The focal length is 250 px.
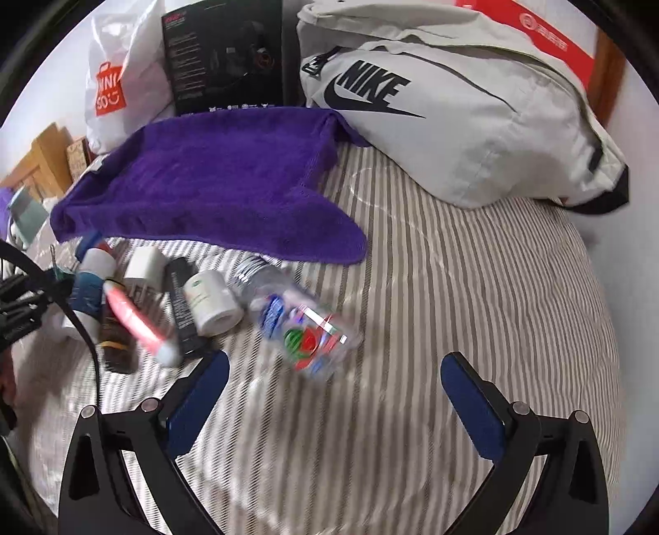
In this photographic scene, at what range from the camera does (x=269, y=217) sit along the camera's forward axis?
15.7cm

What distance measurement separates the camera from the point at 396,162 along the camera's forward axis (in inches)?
9.69

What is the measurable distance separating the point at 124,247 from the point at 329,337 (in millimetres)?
223

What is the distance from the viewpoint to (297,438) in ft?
0.392

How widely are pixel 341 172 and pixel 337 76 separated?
127 mm

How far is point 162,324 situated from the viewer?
149 millimetres

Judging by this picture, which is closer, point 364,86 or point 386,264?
point 386,264

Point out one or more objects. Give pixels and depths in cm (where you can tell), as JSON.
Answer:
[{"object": "grey Nike bag", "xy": [453, 115], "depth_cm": 16.0}, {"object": "pink tube", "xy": [136, 321], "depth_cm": 12.9}, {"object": "clear plastic bottle", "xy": [300, 321]}, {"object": "white jar", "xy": [212, 298], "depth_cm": 13.3}, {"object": "black bar", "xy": [183, 304], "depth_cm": 14.8}]

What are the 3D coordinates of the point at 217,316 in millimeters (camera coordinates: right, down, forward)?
(-66, 20, 131)

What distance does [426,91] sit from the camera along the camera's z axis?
0.165 meters

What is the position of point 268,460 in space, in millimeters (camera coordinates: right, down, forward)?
(-37, 99, 110)

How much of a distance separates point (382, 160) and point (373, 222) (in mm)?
108

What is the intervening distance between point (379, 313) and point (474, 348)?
0.237 feet

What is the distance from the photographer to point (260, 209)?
0.515ft

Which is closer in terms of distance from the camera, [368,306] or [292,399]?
[292,399]

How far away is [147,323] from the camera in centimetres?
13.2

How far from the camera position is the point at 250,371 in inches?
5.47

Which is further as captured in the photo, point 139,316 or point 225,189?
point 225,189
